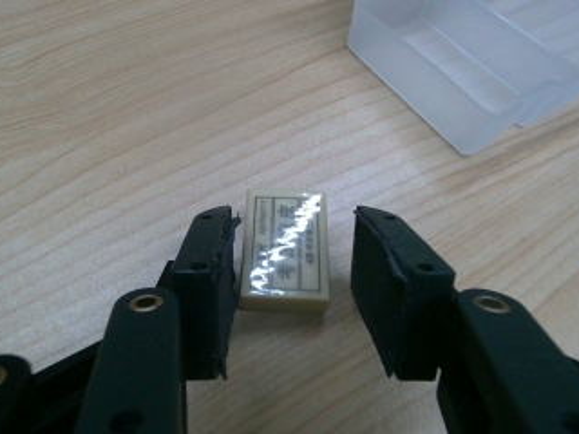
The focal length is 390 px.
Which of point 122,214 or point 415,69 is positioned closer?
point 122,214

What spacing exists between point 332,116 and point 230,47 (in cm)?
5.3

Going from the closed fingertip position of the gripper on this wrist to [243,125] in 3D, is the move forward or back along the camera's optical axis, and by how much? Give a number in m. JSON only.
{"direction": "forward", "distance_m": 0.026}

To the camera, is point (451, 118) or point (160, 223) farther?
point (451, 118)

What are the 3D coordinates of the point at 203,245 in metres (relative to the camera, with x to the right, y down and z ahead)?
(-0.017, 0.006, 0.077)

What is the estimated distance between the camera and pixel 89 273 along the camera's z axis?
0.107 meters

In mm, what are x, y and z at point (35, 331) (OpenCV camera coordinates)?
(-67, 30, 97)

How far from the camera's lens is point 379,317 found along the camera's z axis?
0.083 m

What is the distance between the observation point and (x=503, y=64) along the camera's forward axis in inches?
6.24

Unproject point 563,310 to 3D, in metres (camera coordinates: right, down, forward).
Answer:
(0.076, 0.026, 0.116)

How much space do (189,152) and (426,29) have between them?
4.70 inches

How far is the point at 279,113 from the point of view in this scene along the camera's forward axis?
144 mm

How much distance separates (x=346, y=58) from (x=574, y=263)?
0.350ft

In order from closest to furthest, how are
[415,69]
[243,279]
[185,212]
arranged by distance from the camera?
[243,279]
[185,212]
[415,69]

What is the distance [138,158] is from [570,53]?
0.182 m

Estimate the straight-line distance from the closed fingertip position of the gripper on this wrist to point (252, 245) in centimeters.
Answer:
2.2

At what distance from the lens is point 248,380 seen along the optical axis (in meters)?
0.098

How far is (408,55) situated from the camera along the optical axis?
14.0 centimetres

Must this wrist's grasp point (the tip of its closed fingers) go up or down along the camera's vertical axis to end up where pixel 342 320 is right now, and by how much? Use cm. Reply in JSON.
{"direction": "down", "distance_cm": 2.1}

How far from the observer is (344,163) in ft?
0.444

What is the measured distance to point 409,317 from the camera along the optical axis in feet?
0.239

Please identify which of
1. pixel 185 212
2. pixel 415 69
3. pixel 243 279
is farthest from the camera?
pixel 415 69

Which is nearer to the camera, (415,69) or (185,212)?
(185,212)

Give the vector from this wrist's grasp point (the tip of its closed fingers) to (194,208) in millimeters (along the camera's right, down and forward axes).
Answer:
(-29, -10, 7)

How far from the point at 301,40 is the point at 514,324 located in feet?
0.458

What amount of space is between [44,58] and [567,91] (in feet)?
0.646

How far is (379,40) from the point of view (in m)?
0.148
